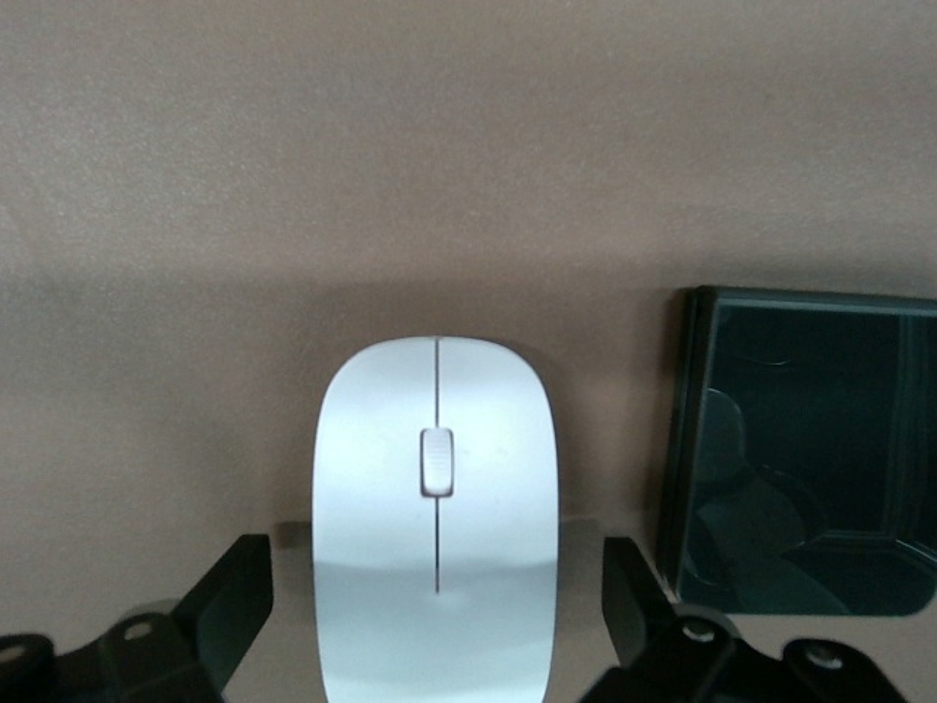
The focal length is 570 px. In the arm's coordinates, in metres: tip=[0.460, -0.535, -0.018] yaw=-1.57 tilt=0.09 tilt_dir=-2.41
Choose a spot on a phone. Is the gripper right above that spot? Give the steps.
Phone: at (798, 456)
Spot straight below the gripper: (437, 572)
Offset right in the picture ≈ 0.089 m
Offset up in the picture ≈ 0.041 m
Picture right, in the arm's axes = (cos(yaw), sin(yaw)) = (cos(-1.57), sin(-1.57)) = (0.001, -1.000)
Picture up, in the arm's axes = (-sin(yaw), cos(yaw)) = (1.000, 0.001)
Move = offset right × picture right + offset up × picture up = 0.089 × (0.001, -1.000) + 0.041 × (1.000, 0.001) = (0.041, -0.089) m
Goal = tip + move = (0.460, -0.535) + (0.041, -0.089) = (0.501, -0.624) m
Distance to move = √(0.041² + (-0.089)²) = 0.098 m
Lined up (within 0.02 m)? 0.098 ≥ 0.02, so no
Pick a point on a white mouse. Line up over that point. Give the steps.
White mouse: at (437, 513)
Spot straight below the gripper: (437, 572)
Offset right in the picture ≈ 0.001 m
Offset up in the picture ≈ 0.034 m
Picture right, in the arm's axes = (cos(yaw), sin(yaw)) = (cos(-1.57), sin(-1.57)) = (0.001, -1.000)
Picture up, in the arm's axes = (-sin(yaw), cos(yaw)) = (1.000, 0.001)
Move = offset right × picture right + offset up × picture up = 0.001 × (0.001, -1.000) + 0.034 × (1.000, 0.001) = (0.034, -0.001) m
Goal = tip + move = (0.460, -0.535) + (0.034, -0.001) = (0.494, -0.536) m
Distance to move = √(0.034² + (-0.001)²) = 0.034 m
Lined up before the move (within 0.02 m)? 0.034 ≥ 0.02, so no
